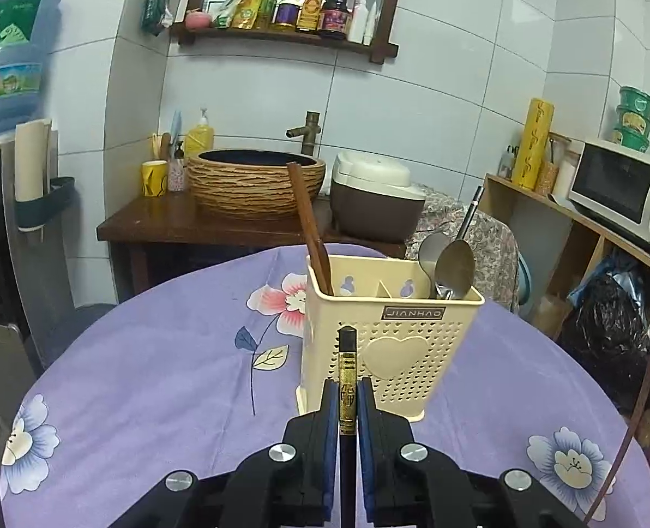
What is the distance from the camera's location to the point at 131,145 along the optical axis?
833 millimetres

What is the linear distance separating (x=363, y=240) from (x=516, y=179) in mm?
730

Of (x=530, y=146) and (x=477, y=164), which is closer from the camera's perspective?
(x=530, y=146)

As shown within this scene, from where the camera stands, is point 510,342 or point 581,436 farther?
point 510,342

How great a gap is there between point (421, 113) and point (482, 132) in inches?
11.00

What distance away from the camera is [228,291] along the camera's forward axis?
1.615 feet

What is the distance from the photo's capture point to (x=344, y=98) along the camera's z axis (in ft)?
3.54

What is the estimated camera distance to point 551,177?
3.268 feet

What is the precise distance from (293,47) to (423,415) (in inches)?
45.12

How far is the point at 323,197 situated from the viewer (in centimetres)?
108.8

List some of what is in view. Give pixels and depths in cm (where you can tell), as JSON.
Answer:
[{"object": "microwave", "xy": [626, 189]}, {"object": "cream perforated utensil holder", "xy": [391, 341], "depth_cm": 25.2}, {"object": "round purple floral table", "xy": [157, 385], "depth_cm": 30.4}, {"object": "woven basin", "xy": [255, 183], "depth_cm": 74.7}, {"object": "gold band", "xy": [346, 374]}, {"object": "rice cooker", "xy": [378, 199], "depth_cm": 73.9}]

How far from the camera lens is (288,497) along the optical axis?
6.2cm

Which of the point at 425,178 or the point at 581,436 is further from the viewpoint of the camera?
the point at 425,178

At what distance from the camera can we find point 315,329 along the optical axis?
0.795 feet

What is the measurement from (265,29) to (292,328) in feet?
3.11

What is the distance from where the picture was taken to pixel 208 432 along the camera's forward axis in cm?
26.8

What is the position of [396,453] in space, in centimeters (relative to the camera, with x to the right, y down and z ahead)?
(1.8, 4.8, 7.4)

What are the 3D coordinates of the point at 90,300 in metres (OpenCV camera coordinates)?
(-0.719, 0.086, 0.834)
